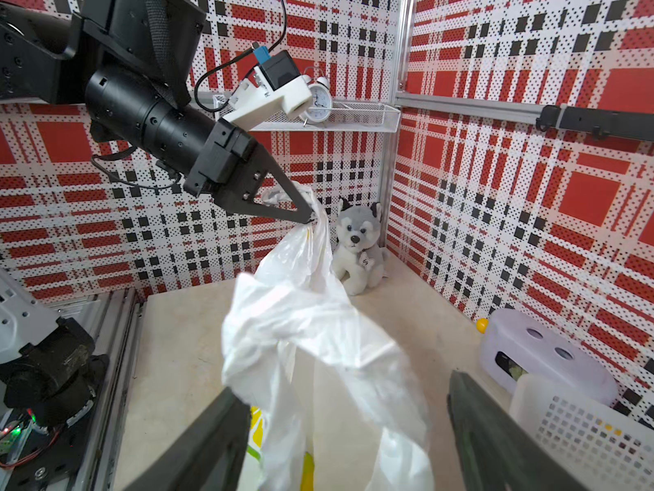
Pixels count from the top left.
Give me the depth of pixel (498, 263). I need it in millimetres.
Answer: About 609 mm
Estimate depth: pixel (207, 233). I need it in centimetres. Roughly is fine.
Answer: About 77 cm
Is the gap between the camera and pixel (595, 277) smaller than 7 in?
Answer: No
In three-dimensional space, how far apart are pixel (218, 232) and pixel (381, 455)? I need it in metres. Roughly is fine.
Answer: About 0.74 m
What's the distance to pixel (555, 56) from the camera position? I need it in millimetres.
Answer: About 431 mm
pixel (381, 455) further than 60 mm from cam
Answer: Yes
